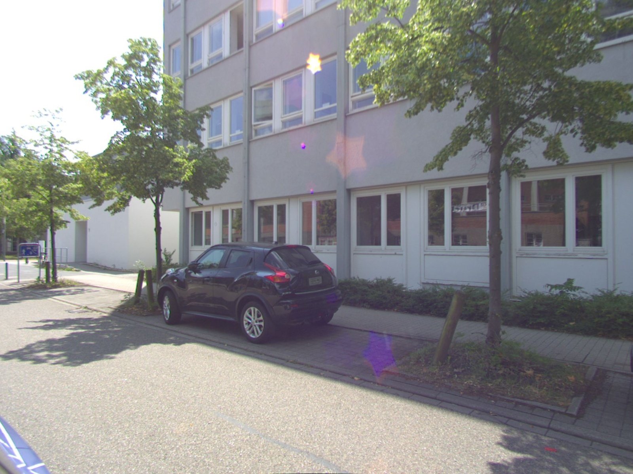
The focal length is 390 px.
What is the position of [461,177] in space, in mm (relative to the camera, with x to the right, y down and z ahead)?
(3611, -1444, 9781)

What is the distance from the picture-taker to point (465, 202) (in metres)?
16.9

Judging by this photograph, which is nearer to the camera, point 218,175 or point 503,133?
point 503,133

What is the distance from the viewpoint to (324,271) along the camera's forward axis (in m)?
6.51

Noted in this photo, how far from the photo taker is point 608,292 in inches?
313

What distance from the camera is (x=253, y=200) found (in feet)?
49.0

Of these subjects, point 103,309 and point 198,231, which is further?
point 198,231

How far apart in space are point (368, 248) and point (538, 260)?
5214 mm

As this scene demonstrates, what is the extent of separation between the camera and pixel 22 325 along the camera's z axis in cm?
781

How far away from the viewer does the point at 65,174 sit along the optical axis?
15132mm

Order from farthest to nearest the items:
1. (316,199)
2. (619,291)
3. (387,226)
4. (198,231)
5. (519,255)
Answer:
(198,231), (316,199), (387,226), (519,255), (619,291)

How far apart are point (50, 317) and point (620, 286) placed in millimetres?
12076

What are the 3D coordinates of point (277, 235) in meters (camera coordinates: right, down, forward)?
(-1.40, -0.06, 14.39)

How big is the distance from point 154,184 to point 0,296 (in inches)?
303

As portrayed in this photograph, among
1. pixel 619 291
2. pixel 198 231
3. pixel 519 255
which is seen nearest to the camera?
pixel 619 291

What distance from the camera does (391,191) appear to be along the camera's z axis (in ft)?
36.8

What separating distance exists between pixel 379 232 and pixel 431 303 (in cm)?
555

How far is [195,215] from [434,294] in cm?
1293

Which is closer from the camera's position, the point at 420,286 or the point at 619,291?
the point at 619,291

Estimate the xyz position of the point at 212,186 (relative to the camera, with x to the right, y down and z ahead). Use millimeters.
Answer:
(-2531, -1190, 9576)

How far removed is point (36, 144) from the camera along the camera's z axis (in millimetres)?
15477

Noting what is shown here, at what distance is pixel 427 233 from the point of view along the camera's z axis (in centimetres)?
1050

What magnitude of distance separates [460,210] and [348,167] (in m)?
7.29
